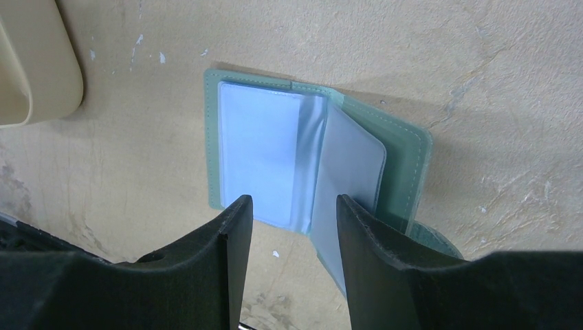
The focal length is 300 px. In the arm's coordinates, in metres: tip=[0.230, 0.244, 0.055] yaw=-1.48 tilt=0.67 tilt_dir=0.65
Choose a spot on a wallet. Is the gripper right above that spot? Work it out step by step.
Wallet: at (304, 146)
Going straight down, the gripper lands at: (319, 174)
Error right in the picture ~ -0.011 m
Error up in the picture ~ 0.016 m
Picture right, in the arm's axes = (cos(yaw), sin(yaw)) = (cos(-1.48), sin(-1.48)) = (0.091, -0.996)
Picture up, in the arm's axes = (-sin(yaw), cos(yaw)) = (0.996, 0.091)
Move = error right * picture right + error up * picture up = -0.011 * (0.091, -0.996) + 0.016 * (0.996, 0.091) = (0.015, 0.012) m
Target = tip + move = (0.230, 0.244) + (0.015, 0.012) = (0.245, 0.256) m
Length of the move = sqrt(0.015**2 + 0.012**2) = 0.019 m
Lined up (within 0.02 m)? 0.019 < 0.02, so yes
